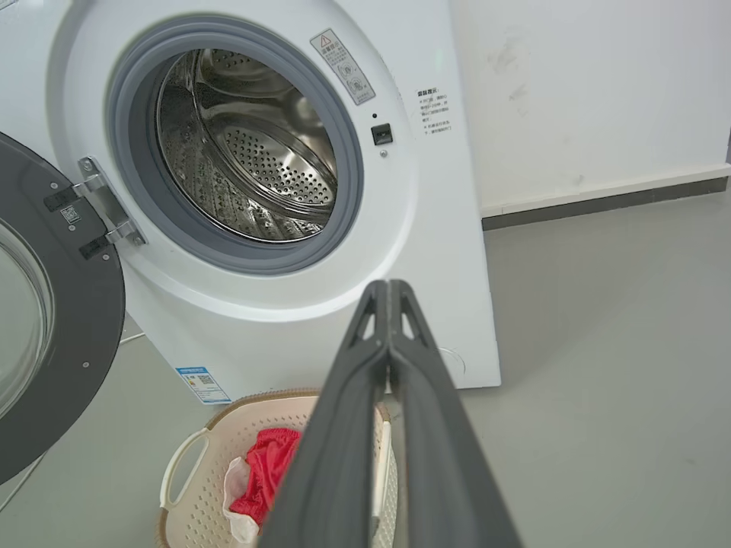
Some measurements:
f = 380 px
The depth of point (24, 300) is 47.2 cm.
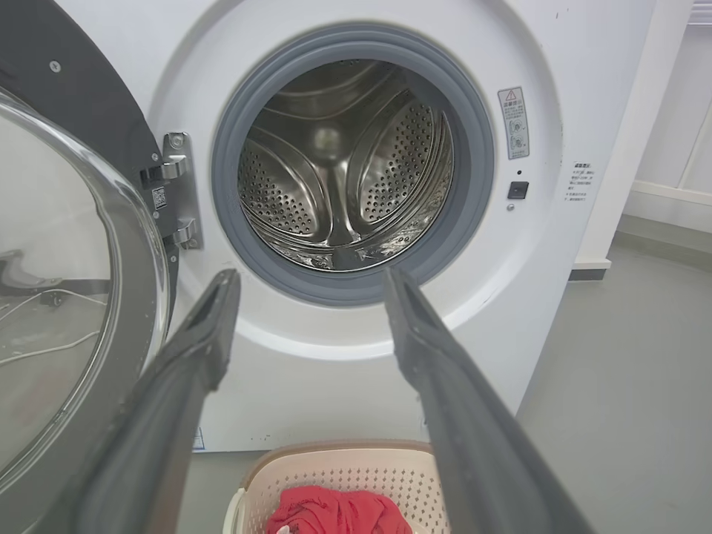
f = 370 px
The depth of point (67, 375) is 28.2 cm.
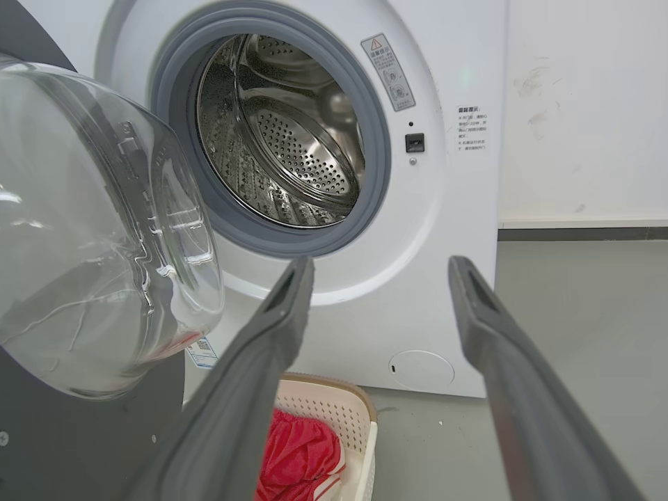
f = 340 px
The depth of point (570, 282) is 82.1 cm.
